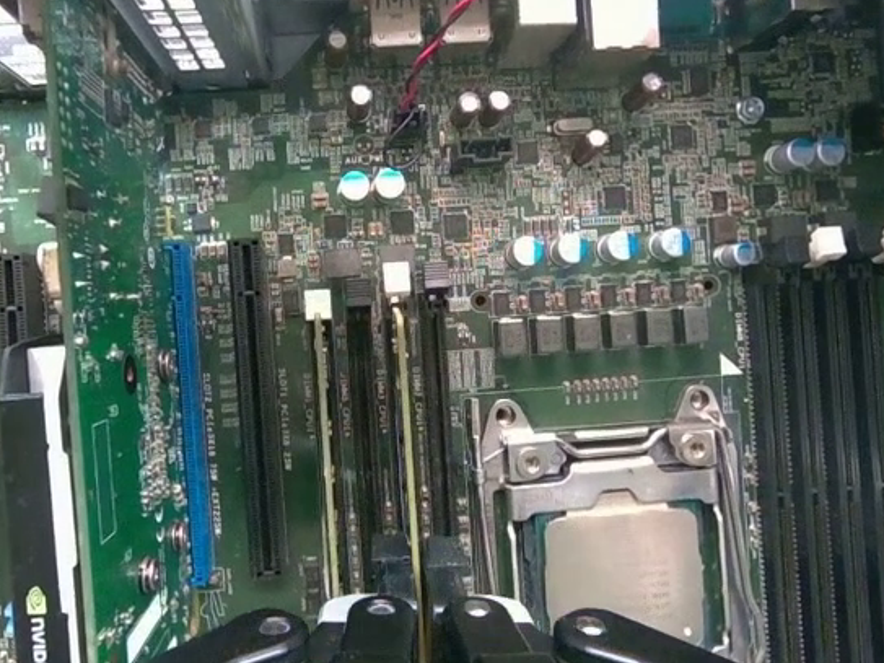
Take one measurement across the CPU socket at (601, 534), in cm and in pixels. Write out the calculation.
True size: about 7.8 cm
Edge pixels: (477, 544), (746, 523)
Apparent size = sqrt((746 - 477)^2 + (544 - 523)^2) = 270 px
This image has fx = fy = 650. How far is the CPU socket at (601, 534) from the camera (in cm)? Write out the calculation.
Depth = focal length * true size / apparent size = 650 * 7.8 / 270 = 18.8 cm
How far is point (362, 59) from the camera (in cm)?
17.4
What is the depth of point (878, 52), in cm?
18.7
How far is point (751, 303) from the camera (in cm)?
18.4
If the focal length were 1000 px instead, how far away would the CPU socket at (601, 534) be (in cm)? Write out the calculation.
Depth = focal length * true size / apparent size = 1000 * 7.8 / 270 = 28.9 cm
